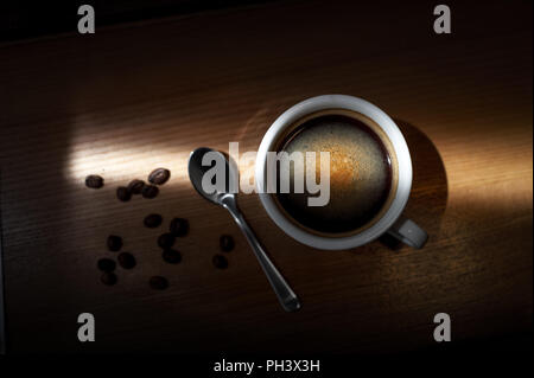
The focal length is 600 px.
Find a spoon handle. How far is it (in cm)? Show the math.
Position in the image: (265, 261)
Opposite edges: (228, 198), (294, 309)
Span in pixels = √((294 - 228)² + (309 - 198)²) = 129 px
Physical span ≈ 7.6 cm
Distance = focal length · physical span / span in pixels = 600 · 7.6 / 129 = 35.3 cm
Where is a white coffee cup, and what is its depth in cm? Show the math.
Position in the image: (387, 216)
Opposite edges: (278, 117), (420, 247)
Span in pixels = √((420 - 278)² + (247 - 117)²) = 193 px
Physical span ≈ 10.4 cm
Distance = focal length · physical span / span in pixels = 600 · 10.4 / 193 = 32.3 cm
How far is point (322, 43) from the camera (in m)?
0.362
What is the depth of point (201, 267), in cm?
36.1
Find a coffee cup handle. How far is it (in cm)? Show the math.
Position in the image: (408, 232)
Opposite edges: (393, 225), (425, 242)
Span in pixels = √((425 - 393)² + (242 - 225)²) = 36 px
Physical span ≈ 2.0 cm
Distance = focal length · physical span / span in pixels = 600 · 2.0 / 36 = 33.3 cm
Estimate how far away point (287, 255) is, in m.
0.356
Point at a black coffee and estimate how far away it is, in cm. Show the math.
Position in the image: (344, 173)
Opposite edges: (339, 232), (341, 115)
Span in pixels = √((341 - 339)² + (232 - 115)²) = 117 px
Physical span ≈ 6.7 cm
Distance = focal length · physical span / span in pixels = 600 · 6.7 / 117 = 34.4 cm
